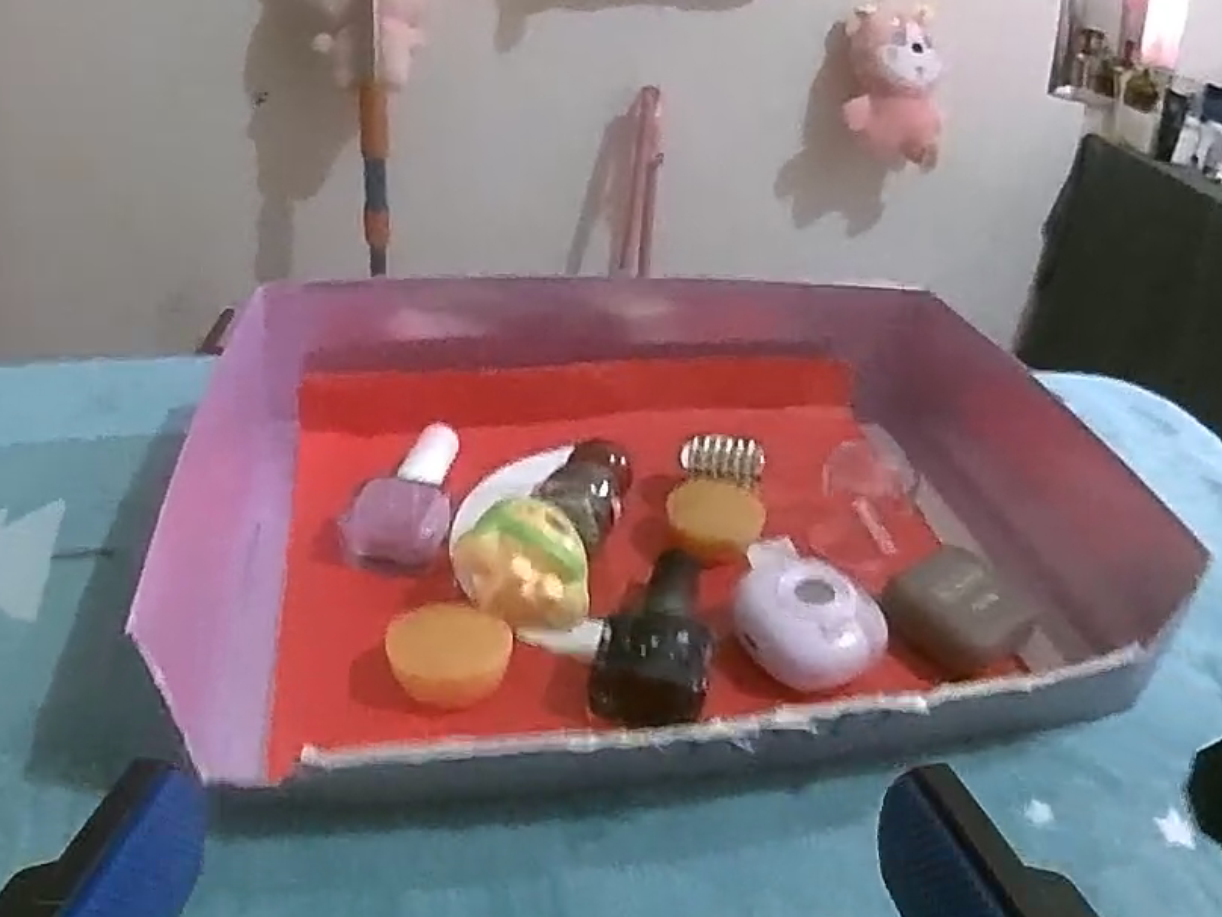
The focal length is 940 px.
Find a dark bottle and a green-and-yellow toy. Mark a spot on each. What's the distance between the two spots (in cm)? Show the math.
Dark bottle: pixel (654, 651), depth ≈ 27.1 cm
Green-and-yellow toy: pixel (525, 563), depth ≈ 28.8 cm
Offset in the image plane ≈ 4.5 cm
Depth offset = 28.8 - 27.1 = 1.7 cm
Distance = sqrt(offset in the image plane^2 + depth offset^2) = sqrt(4.5^2 + 1.7^2) = 4.8 cm
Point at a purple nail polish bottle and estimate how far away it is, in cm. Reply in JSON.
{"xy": [393, 515], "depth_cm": 32.8}
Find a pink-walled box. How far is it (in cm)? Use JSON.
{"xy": [220, 522], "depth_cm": 29.3}
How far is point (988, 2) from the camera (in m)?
1.168
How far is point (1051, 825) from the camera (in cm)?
24.4
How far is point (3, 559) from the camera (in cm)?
32.5
